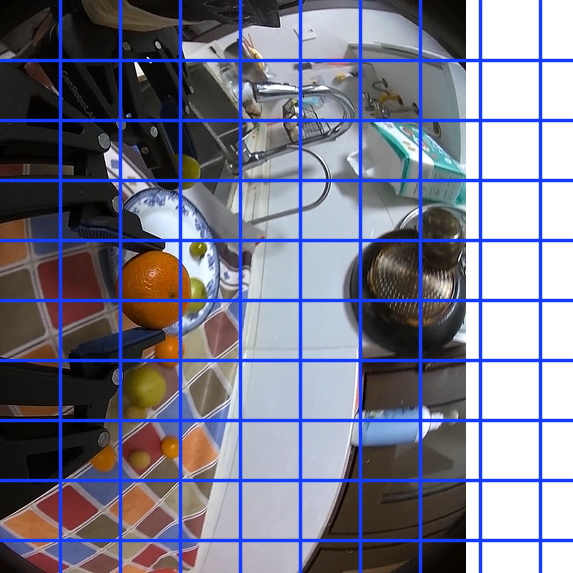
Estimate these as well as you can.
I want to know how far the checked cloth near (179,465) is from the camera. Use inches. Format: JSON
{"value_in": 10.9}

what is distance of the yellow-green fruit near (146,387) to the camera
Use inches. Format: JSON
{"value_in": 8.6}

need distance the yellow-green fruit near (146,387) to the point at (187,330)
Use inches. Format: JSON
{"value_in": 4.8}

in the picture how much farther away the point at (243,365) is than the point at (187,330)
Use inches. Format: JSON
{"value_in": 2.5}

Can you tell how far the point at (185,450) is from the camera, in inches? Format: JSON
{"value_in": 11.6}

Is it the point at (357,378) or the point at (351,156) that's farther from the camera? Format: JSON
{"value": "point at (351,156)"}

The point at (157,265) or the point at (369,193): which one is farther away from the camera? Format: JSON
{"value": "point at (369,193)"}

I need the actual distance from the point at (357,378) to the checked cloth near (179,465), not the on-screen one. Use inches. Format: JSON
{"value_in": 12.5}

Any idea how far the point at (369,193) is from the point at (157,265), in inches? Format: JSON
{"value_in": 20.6}

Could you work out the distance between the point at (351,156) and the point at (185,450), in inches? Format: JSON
{"value_in": 28.4}

